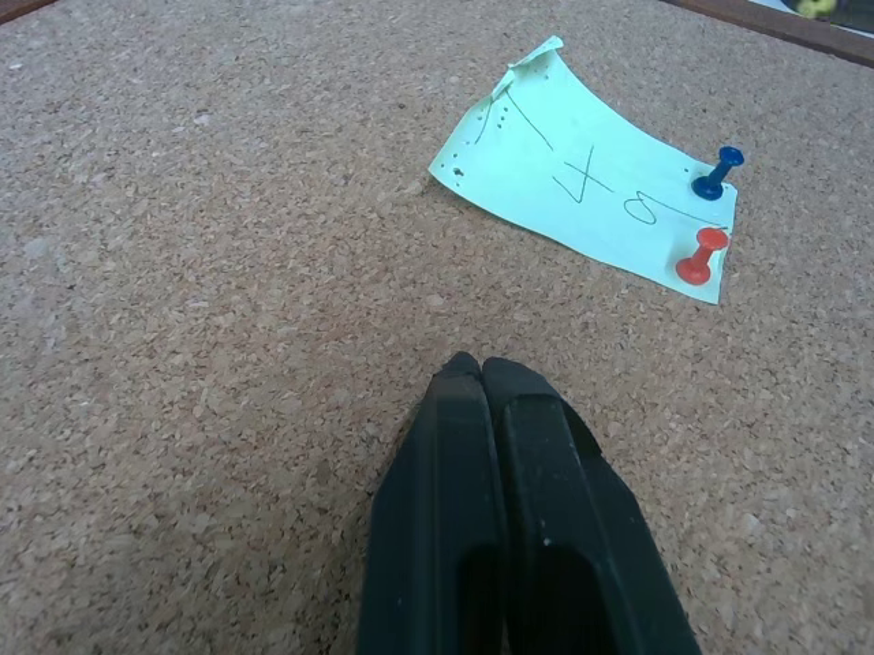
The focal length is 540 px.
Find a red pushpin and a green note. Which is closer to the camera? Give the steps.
Red pushpin: at (701, 258), depth ≈ 12.6 cm
Green note: at (589, 172), depth ≈ 14.6 cm
Compare the depths: 12.6 < 14.6
Answer: red pushpin
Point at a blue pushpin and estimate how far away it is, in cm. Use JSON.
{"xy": [713, 175], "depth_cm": 14.3}
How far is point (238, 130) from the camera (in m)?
0.143
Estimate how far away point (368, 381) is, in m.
0.105
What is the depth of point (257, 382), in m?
0.103
